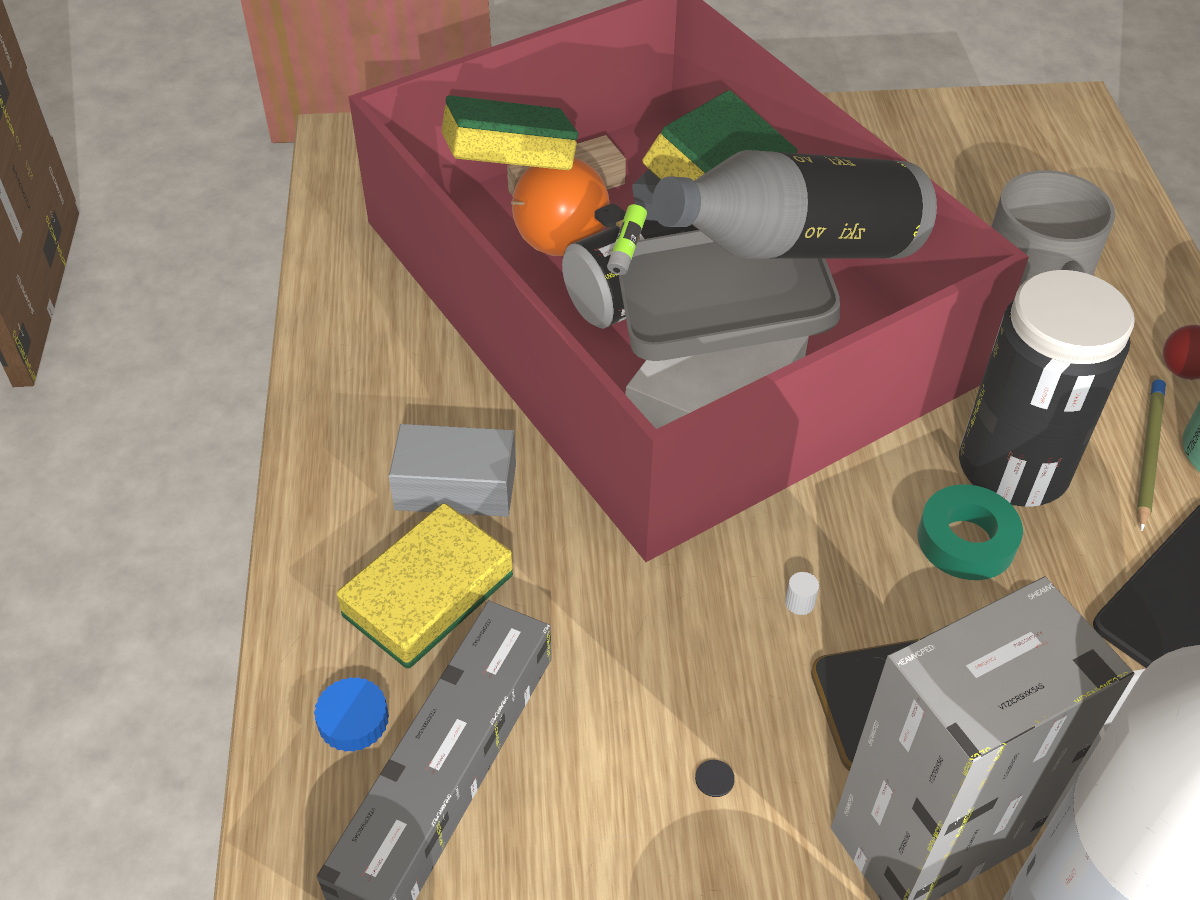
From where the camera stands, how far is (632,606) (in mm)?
838

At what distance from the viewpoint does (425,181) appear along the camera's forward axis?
92.1 cm

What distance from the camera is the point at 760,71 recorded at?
103.6 centimetres

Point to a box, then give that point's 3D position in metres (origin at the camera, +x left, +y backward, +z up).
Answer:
(974, 742), at (-0.162, -0.574, -0.126)

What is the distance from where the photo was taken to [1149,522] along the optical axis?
2.904 feet

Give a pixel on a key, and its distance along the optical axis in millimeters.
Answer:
(610, 216), 973 millimeters

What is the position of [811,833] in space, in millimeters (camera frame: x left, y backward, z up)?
(-118, -741, -214)

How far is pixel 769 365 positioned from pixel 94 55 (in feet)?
6.634

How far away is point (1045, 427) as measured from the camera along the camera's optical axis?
2.710 ft

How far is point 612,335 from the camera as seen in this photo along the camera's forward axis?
990 mm

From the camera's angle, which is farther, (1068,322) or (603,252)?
(603,252)

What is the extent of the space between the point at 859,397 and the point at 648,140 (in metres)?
0.380

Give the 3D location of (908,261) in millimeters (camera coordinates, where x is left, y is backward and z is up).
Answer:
(-227, -976, 138)

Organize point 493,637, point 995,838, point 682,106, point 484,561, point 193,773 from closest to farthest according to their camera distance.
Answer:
point 995,838
point 493,637
point 484,561
point 682,106
point 193,773

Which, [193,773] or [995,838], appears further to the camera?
[193,773]

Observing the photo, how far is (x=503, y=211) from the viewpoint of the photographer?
42.60 inches

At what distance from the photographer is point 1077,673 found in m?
0.597

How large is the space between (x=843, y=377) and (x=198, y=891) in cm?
100.9

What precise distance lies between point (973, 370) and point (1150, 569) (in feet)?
0.603
